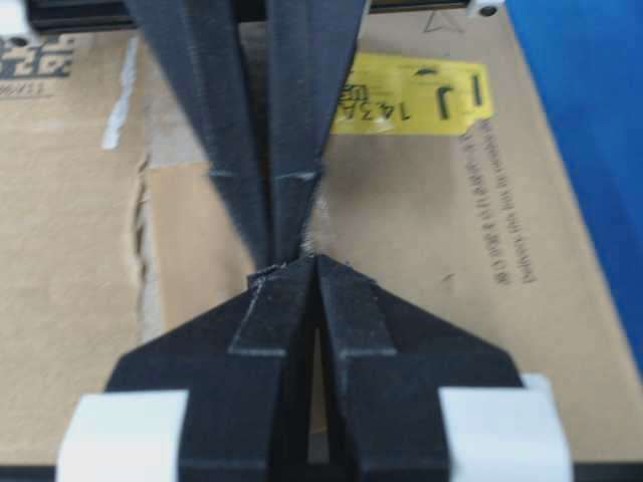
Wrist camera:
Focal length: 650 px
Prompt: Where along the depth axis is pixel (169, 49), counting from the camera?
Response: Depth: 0.140 m.

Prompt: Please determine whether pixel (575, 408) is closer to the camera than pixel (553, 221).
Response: Yes.

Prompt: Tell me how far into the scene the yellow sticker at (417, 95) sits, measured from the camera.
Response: Somewhere near 0.209 m.

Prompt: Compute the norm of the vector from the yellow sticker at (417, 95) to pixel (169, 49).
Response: Around 0.094 m, point to point.

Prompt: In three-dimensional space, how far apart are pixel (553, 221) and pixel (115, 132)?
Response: About 0.134 m, straight-line.

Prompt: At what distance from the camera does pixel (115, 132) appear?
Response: Estimated at 0.199 m.

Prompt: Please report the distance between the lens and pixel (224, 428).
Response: Roughly 0.080 m.

